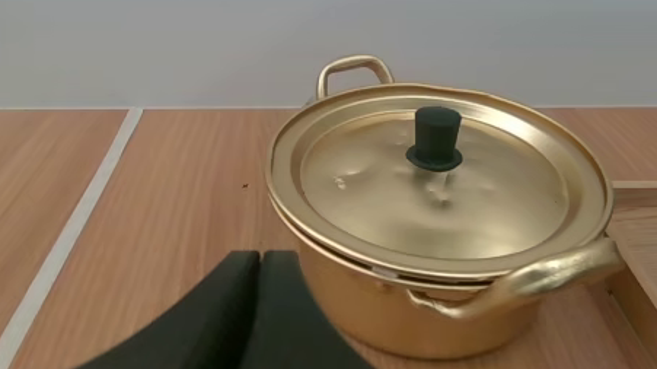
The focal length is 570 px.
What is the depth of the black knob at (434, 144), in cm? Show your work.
True size ≈ 3.2 cm
Edge pixels: (434, 107), (434, 171)
Size in the image = 171 − 107 = 64 px
Depth = focal length × true size / size in the image = 570 × 3.2 / 64 = 28.5 cm
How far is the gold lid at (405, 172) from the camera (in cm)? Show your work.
True size ≈ 16.8 cm
Edge pixels: (279, 132), (598, 234)
Size in the image = √((598 − 279)² + (234 − 132)²) = 335 px
Depth = focal length × true size / size in the image = 570 × 16.8 / 335 = 28.6 cm
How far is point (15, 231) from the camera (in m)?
0.36
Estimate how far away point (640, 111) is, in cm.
49.5
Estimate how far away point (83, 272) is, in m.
0.33
